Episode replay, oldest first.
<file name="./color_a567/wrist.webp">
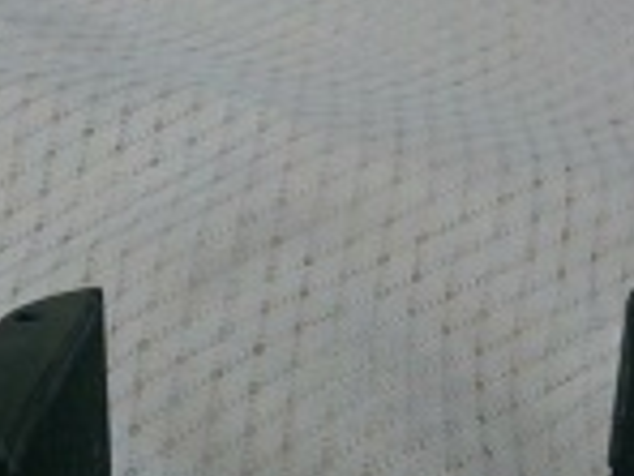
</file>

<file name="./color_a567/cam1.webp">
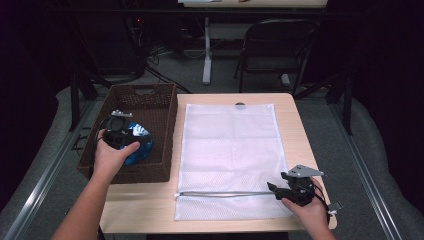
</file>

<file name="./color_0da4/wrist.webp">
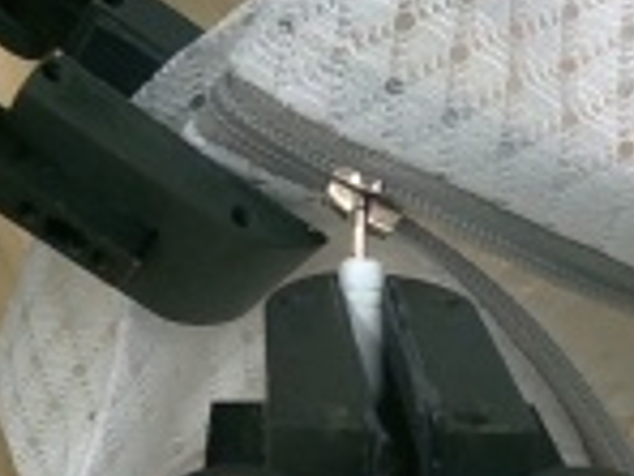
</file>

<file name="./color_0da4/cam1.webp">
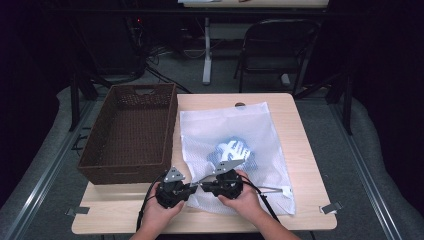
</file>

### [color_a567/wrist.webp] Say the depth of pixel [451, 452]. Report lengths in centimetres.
15.0cm.

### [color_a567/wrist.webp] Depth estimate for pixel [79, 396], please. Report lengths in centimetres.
8.7cm.

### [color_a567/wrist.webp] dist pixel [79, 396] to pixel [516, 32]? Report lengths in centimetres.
15.1cm.

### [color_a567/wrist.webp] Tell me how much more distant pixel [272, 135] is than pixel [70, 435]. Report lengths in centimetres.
9.9cm.

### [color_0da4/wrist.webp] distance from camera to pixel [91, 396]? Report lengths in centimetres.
14.1cm.

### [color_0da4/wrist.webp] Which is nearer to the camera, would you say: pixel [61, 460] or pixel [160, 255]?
Pixel [160, 255].

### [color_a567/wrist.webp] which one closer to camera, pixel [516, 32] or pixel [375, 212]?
Pixel [375, 212].

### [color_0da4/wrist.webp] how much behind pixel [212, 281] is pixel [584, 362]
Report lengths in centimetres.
2.6cm.

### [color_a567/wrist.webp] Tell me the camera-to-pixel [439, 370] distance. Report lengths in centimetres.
16.0cm.

